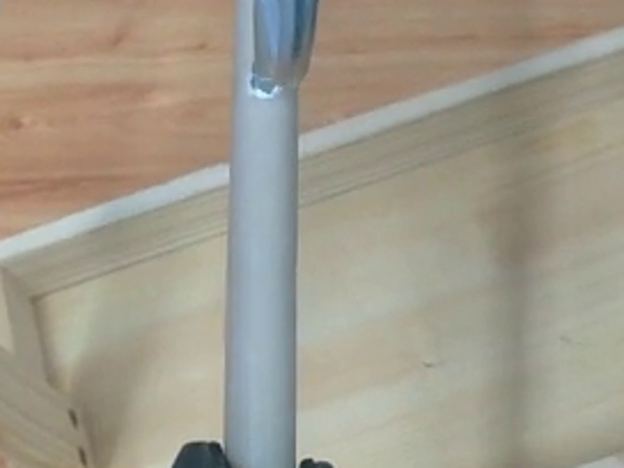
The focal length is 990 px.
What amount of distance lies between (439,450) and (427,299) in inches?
3.39

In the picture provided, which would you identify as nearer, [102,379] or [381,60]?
[102,379]

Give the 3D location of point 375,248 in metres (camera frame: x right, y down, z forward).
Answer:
(0.035, 0.010, 0.564)

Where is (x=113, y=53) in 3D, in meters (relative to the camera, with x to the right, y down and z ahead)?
(-0.131, -0.117, 0.668)

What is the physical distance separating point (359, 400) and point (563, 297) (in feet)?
0.40

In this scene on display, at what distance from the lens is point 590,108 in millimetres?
585

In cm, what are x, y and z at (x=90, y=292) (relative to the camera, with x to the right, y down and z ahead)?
(-13.0, 3.5, 57.6)

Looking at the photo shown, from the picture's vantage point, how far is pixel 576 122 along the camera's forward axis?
1.923 feet

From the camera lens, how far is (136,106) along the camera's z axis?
2.112ft

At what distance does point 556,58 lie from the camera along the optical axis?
0.55 m

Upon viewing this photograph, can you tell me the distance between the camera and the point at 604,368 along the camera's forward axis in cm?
51.4

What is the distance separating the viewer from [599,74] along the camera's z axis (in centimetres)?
56.6

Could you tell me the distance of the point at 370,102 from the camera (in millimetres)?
620

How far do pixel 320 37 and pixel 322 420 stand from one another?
25.7 centimetres

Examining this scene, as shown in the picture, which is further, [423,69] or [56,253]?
[423,69]

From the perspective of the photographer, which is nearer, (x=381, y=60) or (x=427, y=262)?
(x=427, y=262)

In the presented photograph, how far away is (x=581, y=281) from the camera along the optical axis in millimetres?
539

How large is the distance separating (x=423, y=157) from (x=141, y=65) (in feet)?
0.67

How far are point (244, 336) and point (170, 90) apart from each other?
0.53 m

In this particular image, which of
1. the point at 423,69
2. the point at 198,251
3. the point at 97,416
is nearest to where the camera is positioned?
the point at 97,416

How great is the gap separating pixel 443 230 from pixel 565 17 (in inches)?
6.60

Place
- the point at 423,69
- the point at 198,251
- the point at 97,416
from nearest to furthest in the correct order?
1. the point at 97,416
2. the point at 198,251
3. the point at 423,69

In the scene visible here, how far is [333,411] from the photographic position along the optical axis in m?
0.52
